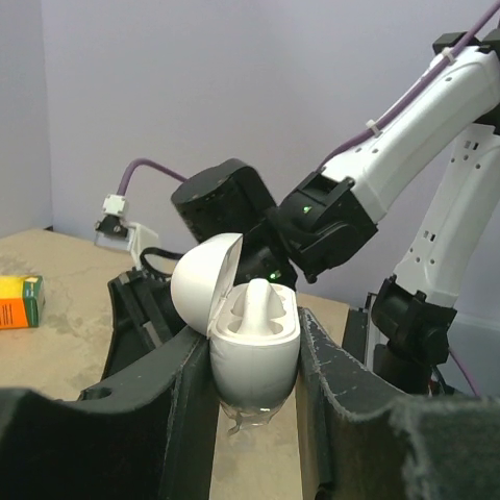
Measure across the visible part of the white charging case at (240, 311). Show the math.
Physical span ≈ 4.8 cm
Opposite edges: (206, 240), (283, 402)
Span in pixels = √((283 − 206)² + (402 − 240)²) = 179 px
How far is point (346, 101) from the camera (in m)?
0.701
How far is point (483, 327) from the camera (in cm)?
73.4
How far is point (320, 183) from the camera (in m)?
0.376
